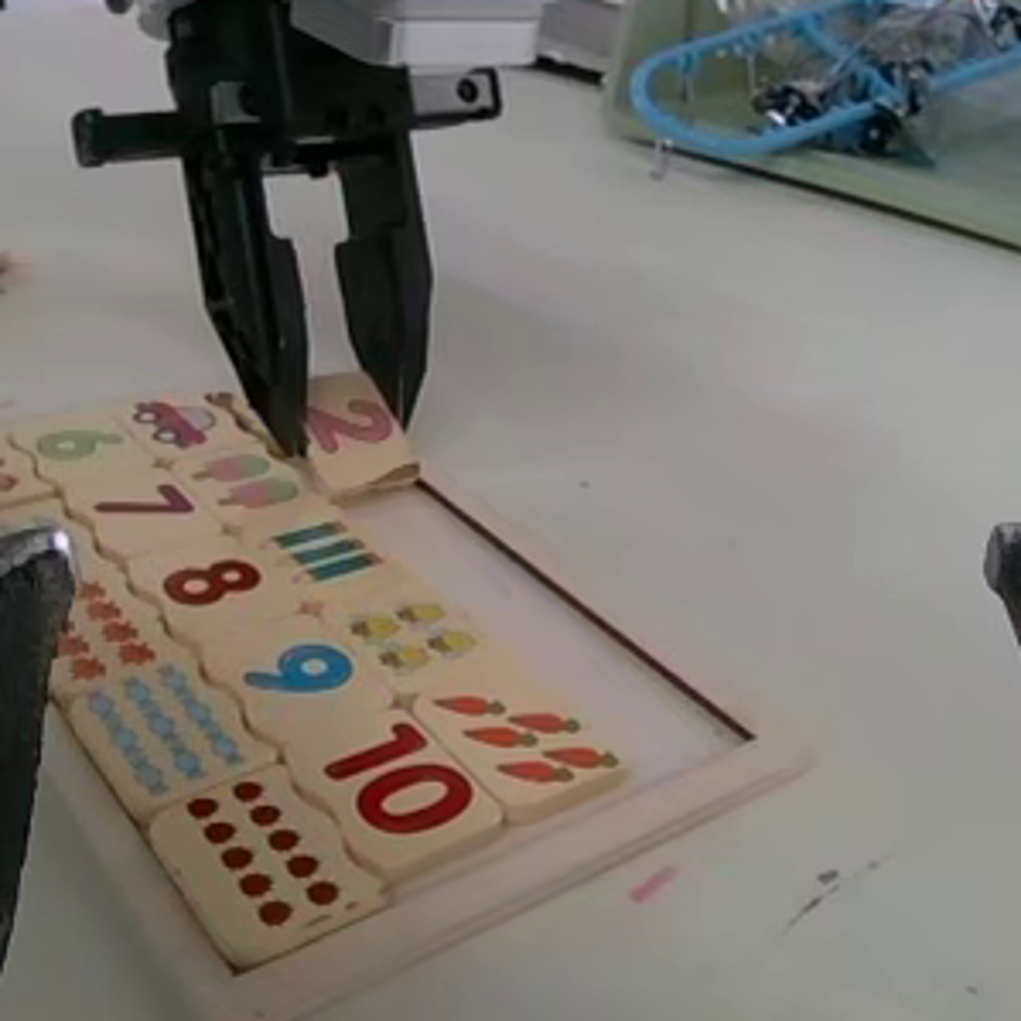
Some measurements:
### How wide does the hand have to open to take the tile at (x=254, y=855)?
approximately 2.8 centimetres

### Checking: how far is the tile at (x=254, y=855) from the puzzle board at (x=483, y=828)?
approximately 4.0 centimetres

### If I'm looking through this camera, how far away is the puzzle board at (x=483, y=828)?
approximately 23.1 centimetres

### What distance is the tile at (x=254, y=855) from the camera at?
approximately 22.2 centimetres

